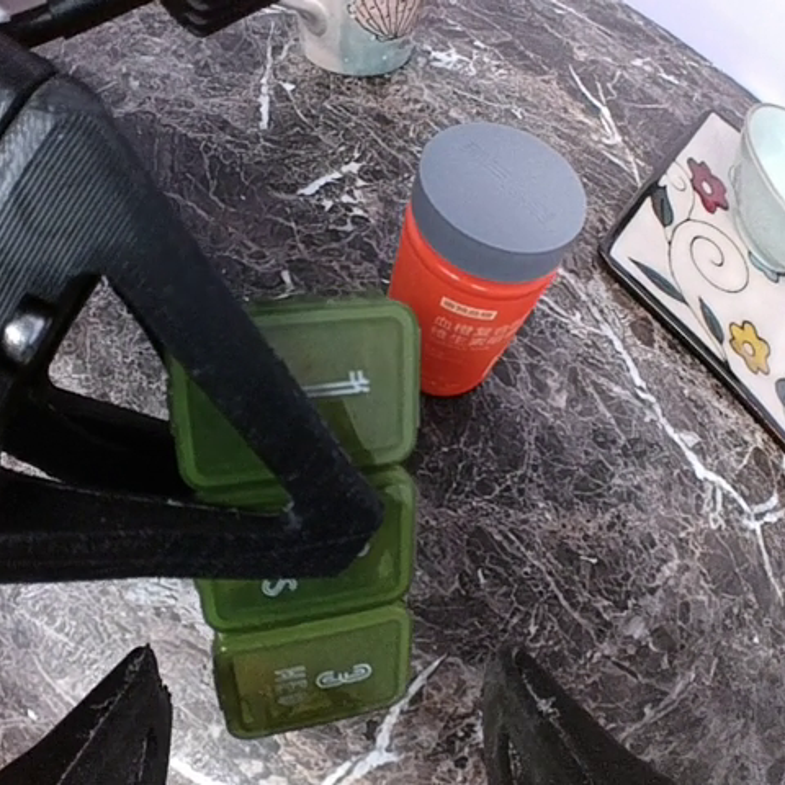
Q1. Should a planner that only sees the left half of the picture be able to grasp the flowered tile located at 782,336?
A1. No.

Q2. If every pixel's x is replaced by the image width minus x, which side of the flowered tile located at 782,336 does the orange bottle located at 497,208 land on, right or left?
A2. Right.

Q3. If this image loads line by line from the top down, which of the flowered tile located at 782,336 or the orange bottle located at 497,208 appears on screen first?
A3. The orange bottle.

